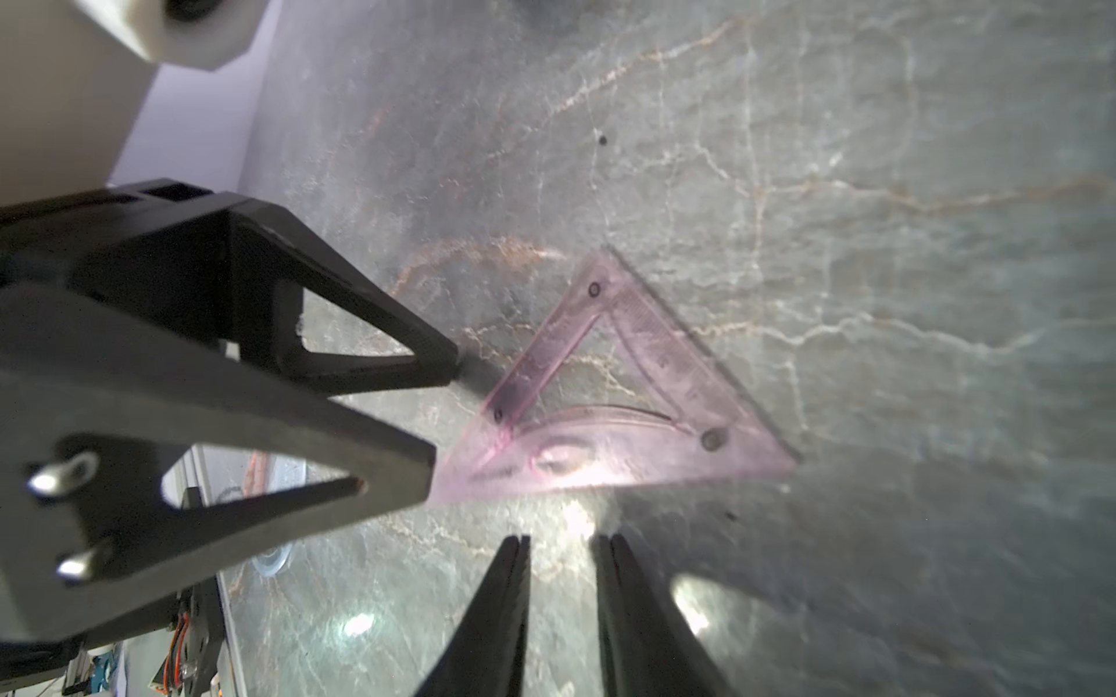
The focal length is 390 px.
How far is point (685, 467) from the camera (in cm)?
9.3
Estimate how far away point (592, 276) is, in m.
0.117
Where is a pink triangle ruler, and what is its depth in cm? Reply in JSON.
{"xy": [590, 446], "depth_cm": 11.0}
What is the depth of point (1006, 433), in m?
0.062
